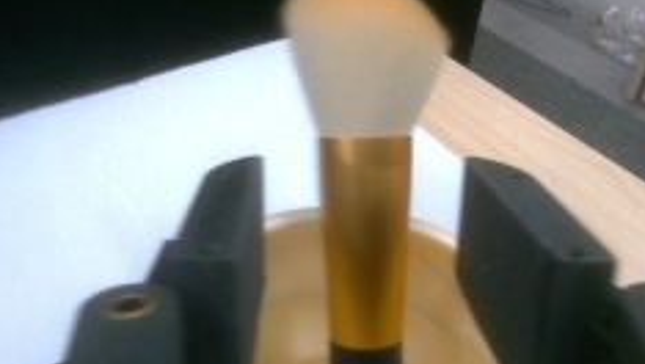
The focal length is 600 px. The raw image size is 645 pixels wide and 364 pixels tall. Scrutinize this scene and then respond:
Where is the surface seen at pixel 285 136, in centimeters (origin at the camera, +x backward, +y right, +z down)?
(-33.6, -2.1, -2.6)

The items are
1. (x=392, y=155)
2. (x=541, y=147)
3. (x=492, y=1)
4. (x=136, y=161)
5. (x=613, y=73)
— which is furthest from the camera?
(x=492, y=1)

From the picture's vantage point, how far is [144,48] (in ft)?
1.767

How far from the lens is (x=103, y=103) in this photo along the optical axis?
1.161 ft

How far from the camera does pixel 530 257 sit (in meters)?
0.078

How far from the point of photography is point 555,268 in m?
0.073

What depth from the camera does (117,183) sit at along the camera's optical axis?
0.301m

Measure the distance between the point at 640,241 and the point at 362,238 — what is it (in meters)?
0.267

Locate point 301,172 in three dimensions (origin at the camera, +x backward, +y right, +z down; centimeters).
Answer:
(-31.3, -1.1, -0.5)

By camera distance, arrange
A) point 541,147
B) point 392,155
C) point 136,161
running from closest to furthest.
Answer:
point 392,155
point 136,161
point 541,147

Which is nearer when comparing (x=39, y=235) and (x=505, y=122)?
(x=39, y=235)

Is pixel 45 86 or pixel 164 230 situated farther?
pixel 45 86

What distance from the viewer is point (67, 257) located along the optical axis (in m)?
0.263

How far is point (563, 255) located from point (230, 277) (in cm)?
4.1

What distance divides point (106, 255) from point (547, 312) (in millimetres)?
228

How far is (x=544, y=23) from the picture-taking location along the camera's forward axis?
1922mm

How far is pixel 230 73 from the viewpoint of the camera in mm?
383

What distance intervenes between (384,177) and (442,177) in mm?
228

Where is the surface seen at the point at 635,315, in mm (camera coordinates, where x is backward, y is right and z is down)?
(-67, 35, 15)

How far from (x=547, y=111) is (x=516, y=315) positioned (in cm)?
159.1

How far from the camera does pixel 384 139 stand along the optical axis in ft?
0.307

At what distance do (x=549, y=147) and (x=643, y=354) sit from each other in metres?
0.326

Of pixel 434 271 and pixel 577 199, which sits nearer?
pixel 434 271
